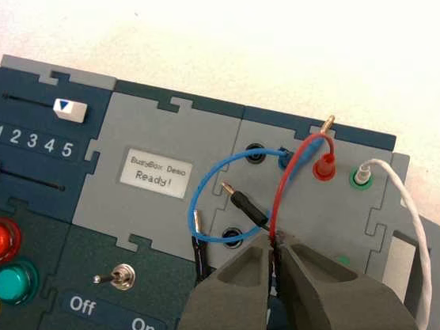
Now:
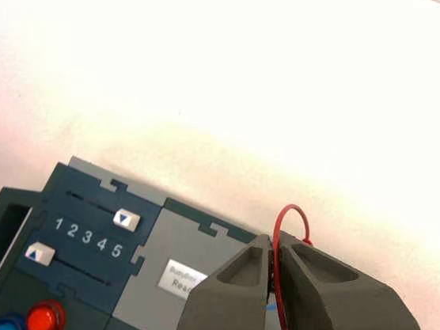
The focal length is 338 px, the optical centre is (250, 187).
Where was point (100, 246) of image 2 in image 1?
[48, 148]
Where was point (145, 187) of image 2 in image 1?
[90, 74]
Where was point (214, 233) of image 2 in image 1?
[175, 109]
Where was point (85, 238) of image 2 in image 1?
[31, 142]
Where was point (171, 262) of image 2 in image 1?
[131, 151]
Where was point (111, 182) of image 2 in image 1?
[51, 75]
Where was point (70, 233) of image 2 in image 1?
[13, 140]
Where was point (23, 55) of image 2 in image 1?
out of view
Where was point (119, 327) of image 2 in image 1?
[82, 234]
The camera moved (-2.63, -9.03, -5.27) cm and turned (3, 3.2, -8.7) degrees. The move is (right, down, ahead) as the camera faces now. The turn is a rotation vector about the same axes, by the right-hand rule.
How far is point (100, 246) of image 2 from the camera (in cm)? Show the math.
Same point in image 1: (48, 148)
Lens distortion: small
With the camera's turn undone = (48, 148) rotated by (-3, -3.2, 8.7) degrees = (30, 132)
Parallax in y = 132 − 246 = -114 px
Pixels from centre = 132 − 187 = -55 px
Depth = (focal length × move down − pixels from centre × move ahead) / parallax = (338 × (-9.03) − (-55) × (-5.27)) / (-114) = (-3052.14 − 289.85) / (-114) = -3341.99 / (-114) = 29.3 cm
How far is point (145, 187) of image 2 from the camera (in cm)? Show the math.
Same point in image 1: (90, 74)
Lens distortion: small
With the camera's turn undone = (90, 74) rotated by (-3, -3.2, 8.7) degrees = (87, 66)
Parallax in y = 66 − 187 = -121 px
Pixels from centre = 66 − 187 = -121 px
Depth = (focal length × move down − pixels from centre × move ahead) / parallax = (338 × (-9.03) − (-121) × (-5.27)) / (-121) = (-3052.14 − 637.67) / (-121) = -3689.81 / (-121) = 30.5 cm
